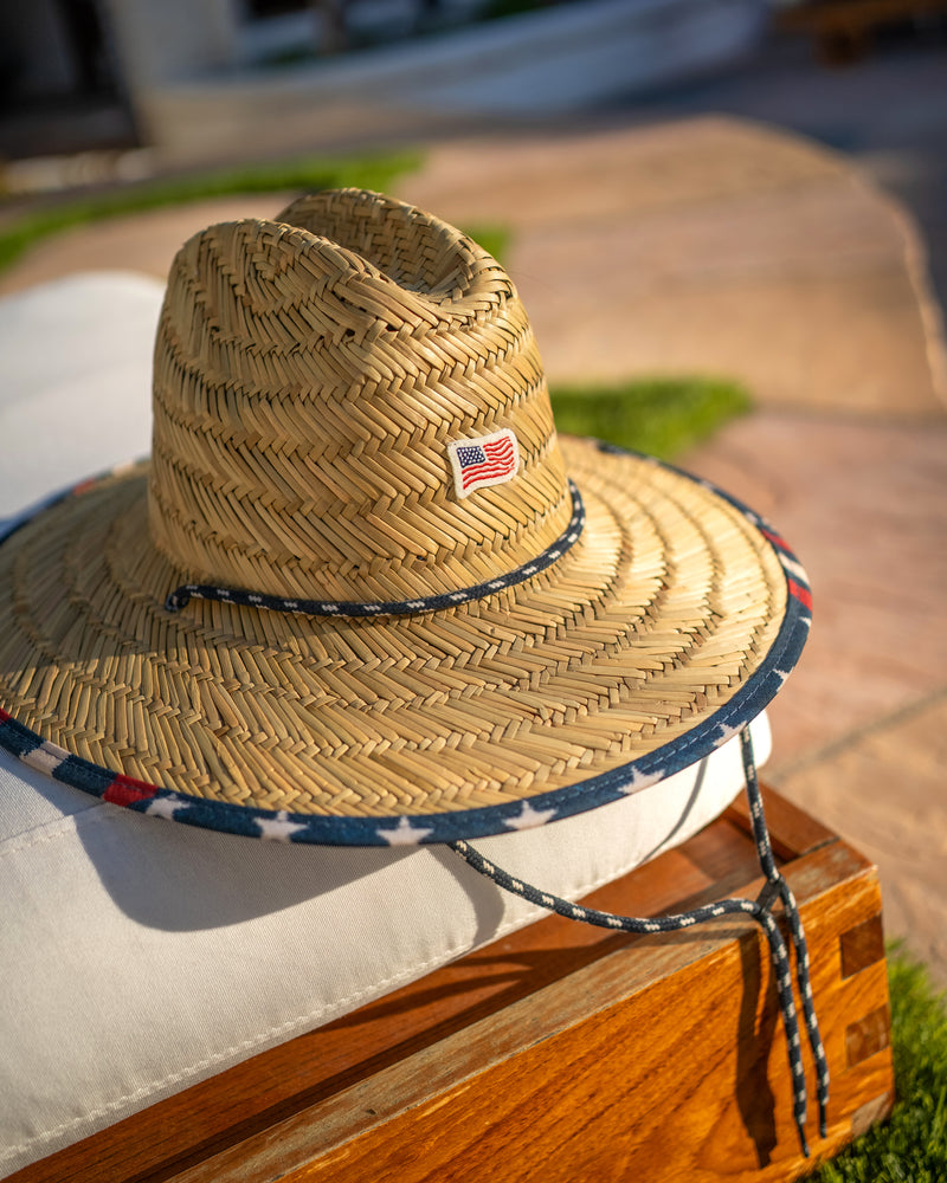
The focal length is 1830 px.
**Question:** Does a 7.9 cm opening suffice to grasp the hat crown at (345, 406) across its width?
**Answer:** No

**Question:** What is the depth value of the hat crown at (345, 406)? No need to be exact.
**Answer:** 74 cm

**Question:** How far is it from the patterned hat band at (399, 605) over to the hat crown at (345, 406)? No need to be exact.
**Answer:** 9 cm

**Question:** What's the biggest dimension of the american flag patch at (483, 461)? No need to be exact.
**Answer:** 3 cm

